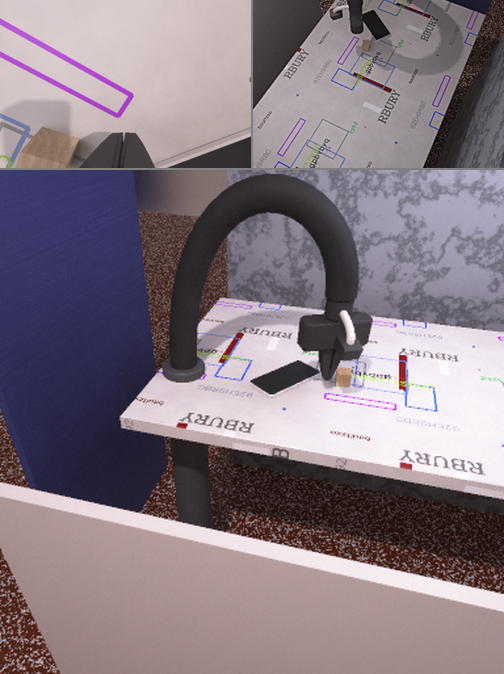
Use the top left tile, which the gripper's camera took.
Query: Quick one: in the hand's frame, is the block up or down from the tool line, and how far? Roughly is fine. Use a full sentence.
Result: The end-effector-frame vertical offset from the gripper line to the block comes out to 2 centimeters down.
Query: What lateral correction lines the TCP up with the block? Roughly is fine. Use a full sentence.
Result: With respect to the gripper tips, the lateral displacement of the block is 5 centimeters left.
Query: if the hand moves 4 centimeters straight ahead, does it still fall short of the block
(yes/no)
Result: No
